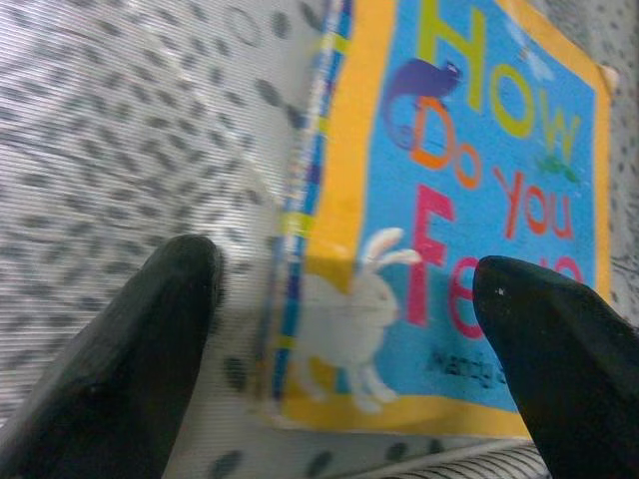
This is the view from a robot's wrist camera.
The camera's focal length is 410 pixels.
The camera sees the spot at (193, 344) at a depth of 8 centimetres.
The range from the camera to the spot at (484, 47) is 15 centimetres.
The camera sees the spot at (411, 134) at a depth of 13 centimetres.
Between the spot at (193, 344) and the spot at (411, 134), the distance is 9 centimetres.
From the look of it, the spot at (619, 427) is 6 centimetres from the camera.
The vector from the spot at (520, 202) to the spot at (484, 47) has a length of 6 centimetres.
Of the two, the spot at (560, 52) and the spot at (520, 202), the one nearest the camera is the spot at (520, 202).
Measured point to point, the spot at (78, 300) and the spot at (619, 427) are 9 centimetres apart.
